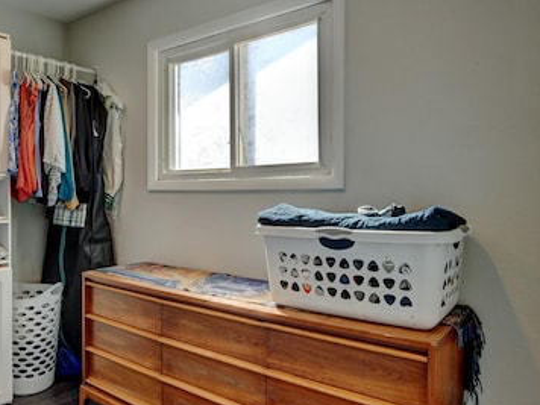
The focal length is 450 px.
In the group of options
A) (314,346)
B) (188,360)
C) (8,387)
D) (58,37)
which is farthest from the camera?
(58,37)

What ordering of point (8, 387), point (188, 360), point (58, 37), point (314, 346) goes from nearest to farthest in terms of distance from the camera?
1. point (314, 346)
2. point (188, 360)
3. point (8, 387)
4. point (58, 37)

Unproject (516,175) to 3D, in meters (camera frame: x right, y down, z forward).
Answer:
(0.81, -0.09, 1.69)

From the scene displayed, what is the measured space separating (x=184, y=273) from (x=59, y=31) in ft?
6.84

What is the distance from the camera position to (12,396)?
236 centimetres

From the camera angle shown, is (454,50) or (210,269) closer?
(454,50)

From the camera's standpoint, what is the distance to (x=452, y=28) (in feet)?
5.89

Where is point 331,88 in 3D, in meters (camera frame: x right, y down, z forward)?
(0.25, -0.50, 2.04)

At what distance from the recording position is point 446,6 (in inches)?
71.1

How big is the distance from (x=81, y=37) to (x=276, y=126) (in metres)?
1.75

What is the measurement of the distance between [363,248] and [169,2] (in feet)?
6.25

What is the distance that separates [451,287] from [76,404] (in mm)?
2044

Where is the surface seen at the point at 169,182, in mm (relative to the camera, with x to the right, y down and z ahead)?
(-595, -115, 2530)

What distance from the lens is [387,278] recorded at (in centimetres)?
146

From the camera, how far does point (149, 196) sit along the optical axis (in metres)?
2.65

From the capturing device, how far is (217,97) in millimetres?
2466

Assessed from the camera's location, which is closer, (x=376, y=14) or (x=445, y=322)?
(x=445, y=322)

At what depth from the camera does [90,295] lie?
87.0 inches

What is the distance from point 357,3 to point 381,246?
3.63ft

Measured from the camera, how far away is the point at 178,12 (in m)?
2.51

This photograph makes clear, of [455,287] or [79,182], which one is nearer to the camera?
[455,287]

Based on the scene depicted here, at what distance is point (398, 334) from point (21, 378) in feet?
7.12

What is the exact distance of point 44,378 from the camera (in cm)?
252
